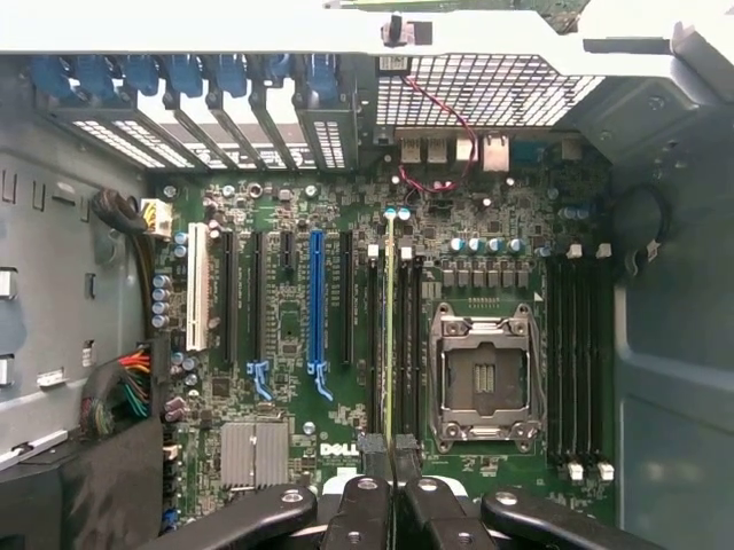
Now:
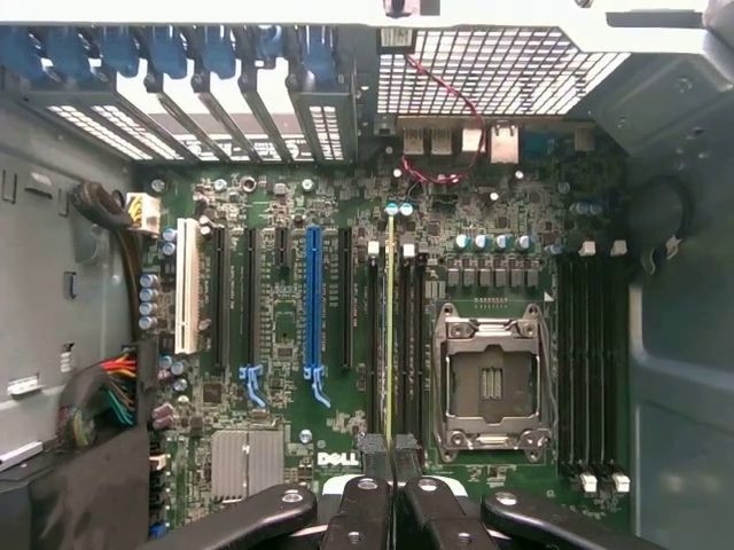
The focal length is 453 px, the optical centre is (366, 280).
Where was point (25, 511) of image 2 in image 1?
[57, 491]
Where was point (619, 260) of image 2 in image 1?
[605, 262]
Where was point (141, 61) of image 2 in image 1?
[160, 81]
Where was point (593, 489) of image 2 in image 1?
[580, 478]
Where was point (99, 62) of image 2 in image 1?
[121, 82]
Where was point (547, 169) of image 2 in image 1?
[537, 175]
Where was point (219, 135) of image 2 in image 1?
[227, 144]
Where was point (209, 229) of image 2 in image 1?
[218, 233]
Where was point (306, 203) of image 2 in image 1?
[310, 208]
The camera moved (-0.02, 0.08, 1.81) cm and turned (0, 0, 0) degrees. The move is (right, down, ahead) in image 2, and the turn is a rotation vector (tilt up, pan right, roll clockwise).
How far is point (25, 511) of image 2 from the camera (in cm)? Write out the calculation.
Match in image 1: (57, 491)
Lens distortion: small
Corrected for the turn = (57, 491) rotated by (0, 0, 0) degrees = (57, 491)
Parallax in x = 57 − 25 = 32 px
Pixels from centre = 57 − 366 = -309 px
Depth = (focal length × move right − pixels from centre × move ahead) ÷ parallax = (453 × (-0.02) − (-309) × 1.81) ÷ 32 = (-9.06 − (-559.29)) ÷ 32 = 550.23 ÷ 32 = 17.2 cm
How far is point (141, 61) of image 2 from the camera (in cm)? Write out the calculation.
Match in image 1: (160, 81)
Lens distortion: small
Corrected for the turn = (160, 81) rotated by (0, 0, 0) degrees = (160, 81)
Parallax in y = 81 − 61 = 20 px
Pixels from centre = 81 − 280 = -199 px
Depth = (focal length × move down − pixels from centre × move ahead) ÷ parallax = (453 × 0.08 − (-199) × 1.81) ÷ 20 = (36.24 − (-360.19)) ÷ 20 = 396.43 ÷ 20 = 19.8 cm
